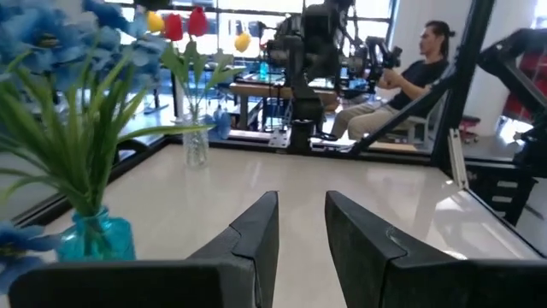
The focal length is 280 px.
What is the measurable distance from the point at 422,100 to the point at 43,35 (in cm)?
69.2

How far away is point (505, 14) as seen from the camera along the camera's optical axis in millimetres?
3219

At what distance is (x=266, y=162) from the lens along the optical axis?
672mm

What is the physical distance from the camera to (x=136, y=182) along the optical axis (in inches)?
21.14

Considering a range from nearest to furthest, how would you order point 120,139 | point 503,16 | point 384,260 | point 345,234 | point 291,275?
point 384,260 → point 345,234 → point 120,139 → point 291,275 → point 503,16

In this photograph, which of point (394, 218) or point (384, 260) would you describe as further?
point (394, 218)

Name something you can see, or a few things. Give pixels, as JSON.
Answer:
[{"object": "seated person", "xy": [418, 77]}]

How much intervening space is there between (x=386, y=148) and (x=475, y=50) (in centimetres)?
30.0

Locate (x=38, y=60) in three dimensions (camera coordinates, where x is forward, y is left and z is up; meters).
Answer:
(0.163, 0.142, 0.057)

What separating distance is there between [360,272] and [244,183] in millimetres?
499

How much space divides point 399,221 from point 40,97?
48.5cm

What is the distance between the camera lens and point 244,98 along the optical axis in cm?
204.1

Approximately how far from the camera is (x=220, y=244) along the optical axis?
0.215ft

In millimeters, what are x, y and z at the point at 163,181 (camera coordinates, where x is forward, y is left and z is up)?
(547, 223, -50)

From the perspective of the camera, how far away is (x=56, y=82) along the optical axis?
17.9cm

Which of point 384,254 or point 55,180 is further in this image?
point 55,180

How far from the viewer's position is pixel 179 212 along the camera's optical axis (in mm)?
452

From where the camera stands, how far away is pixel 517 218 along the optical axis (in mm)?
715
